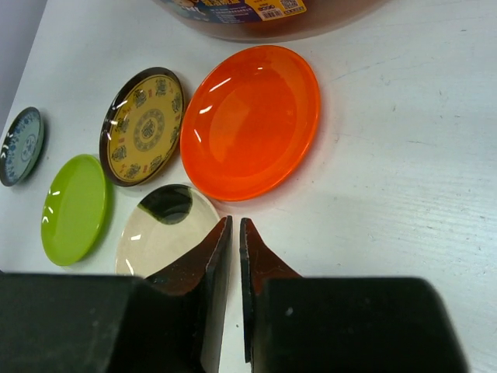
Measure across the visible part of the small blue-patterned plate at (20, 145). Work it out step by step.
Actual size: about 14.9 cm
Opposite edges: (6, 186), (37, 109)
Apparent size = sqrt((37 - 6)^2 + (186 - 109)^2) = 83 px
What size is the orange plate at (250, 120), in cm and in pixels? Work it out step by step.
Actual size: about 14.9 cm
Opposite edges: (202, 192), (298, 55)
Apparent size = sqrt((298 - 202)^2 + (192 - 55)^2) = 167 px
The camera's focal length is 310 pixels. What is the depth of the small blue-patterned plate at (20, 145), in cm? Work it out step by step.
Distance = focal length * actual size / apparent size = 310 * 14.9 / 83 = 55.7 cm
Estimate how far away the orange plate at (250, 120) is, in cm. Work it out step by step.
Distance = focal length * actual size / apparent size = 310 * 14.9 / 167 = 27.7 cm
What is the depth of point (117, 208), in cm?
37.9
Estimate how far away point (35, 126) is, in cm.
55.5
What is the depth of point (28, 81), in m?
0.64
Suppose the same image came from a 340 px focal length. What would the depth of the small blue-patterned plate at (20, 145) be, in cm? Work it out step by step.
Distance = focal length * actual size / apparent size = 340 * 14.9 / 83 = 61.0 cm
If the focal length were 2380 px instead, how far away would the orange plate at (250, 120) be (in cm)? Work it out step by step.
Distance = focal length * actual size / apparent size = 2380 * 14.9 / 167 = 212.3 cm
